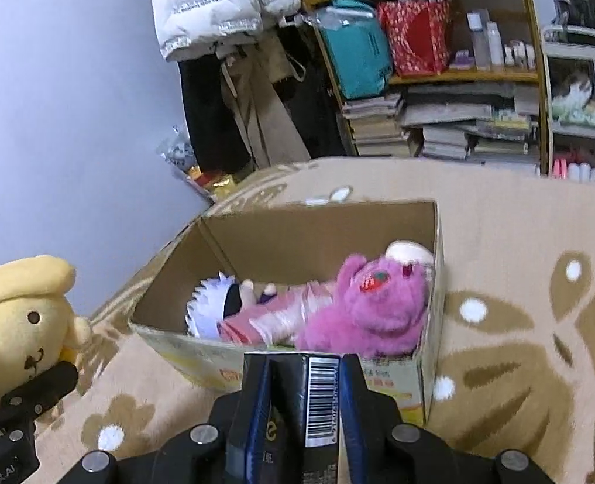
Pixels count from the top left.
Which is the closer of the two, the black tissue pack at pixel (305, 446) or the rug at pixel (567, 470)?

The black tissue pack is closest.

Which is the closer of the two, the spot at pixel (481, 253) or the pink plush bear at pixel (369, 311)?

The pink plush bear at pixel (369, 311) is closest.

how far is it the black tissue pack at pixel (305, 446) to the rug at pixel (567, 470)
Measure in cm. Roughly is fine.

23 cm or so.

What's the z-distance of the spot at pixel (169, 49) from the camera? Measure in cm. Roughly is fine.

Somewhere near 85 cm.

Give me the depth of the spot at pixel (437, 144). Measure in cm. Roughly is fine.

The spot at pixel (437, 144) sits about 112 cm away.

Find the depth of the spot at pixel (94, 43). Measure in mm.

Somewhere near 1024 mm.

